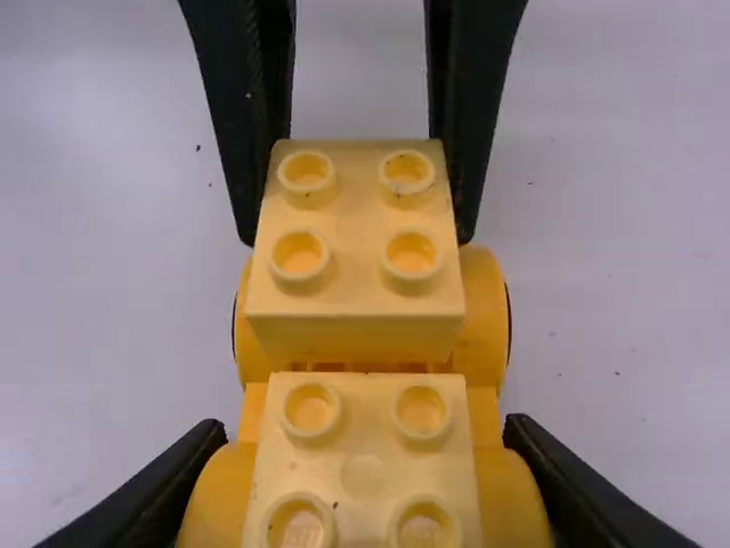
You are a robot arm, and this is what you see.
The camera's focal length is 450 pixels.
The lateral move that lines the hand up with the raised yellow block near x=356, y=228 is 0.2 centimetres left.
